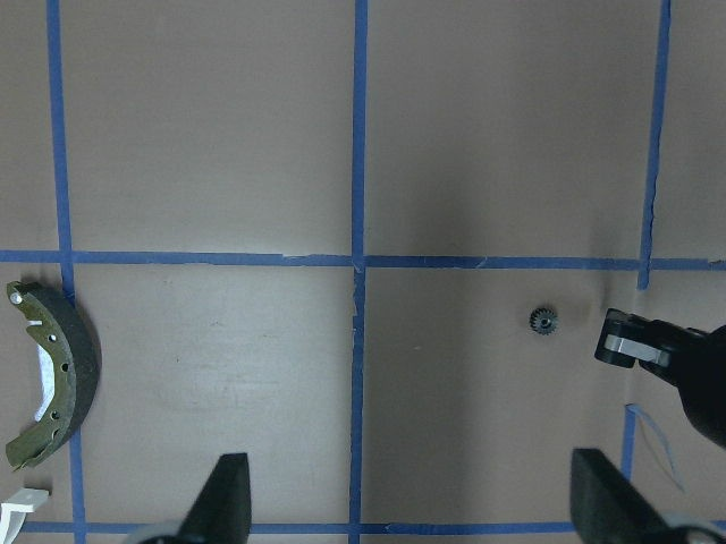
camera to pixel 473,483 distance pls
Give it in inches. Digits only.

18.3

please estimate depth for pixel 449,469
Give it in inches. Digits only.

18.2

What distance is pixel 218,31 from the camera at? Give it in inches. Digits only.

16.2

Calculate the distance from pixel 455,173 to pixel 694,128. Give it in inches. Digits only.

7.9

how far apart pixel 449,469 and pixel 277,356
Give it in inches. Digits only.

7.1

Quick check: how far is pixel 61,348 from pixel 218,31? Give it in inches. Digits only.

11.0

